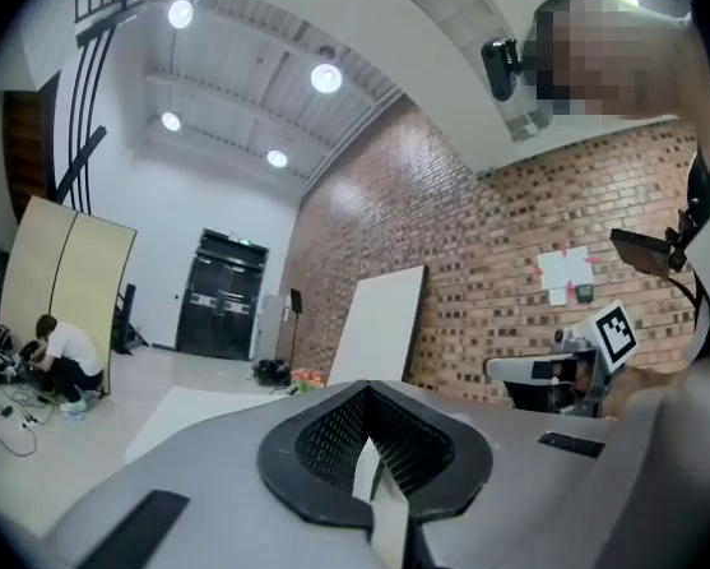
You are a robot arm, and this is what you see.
depth reading for the spot at 437,186 (metres): 1.64
more distant of the spot at 367,231 / the spot at 196,213: spot at 196,213
Euclidean the spot at 217,255–the spot at 196,213 (metres): 1.32
farther target (the spot at 217,255, the spot at 315,329): spot at 217,255
the spot at 515,311/the spot at 400,285 closer to camera: spot at 515,311
3D dist the spot at 367,231 to the spot at 315,329 (metres): 1.69
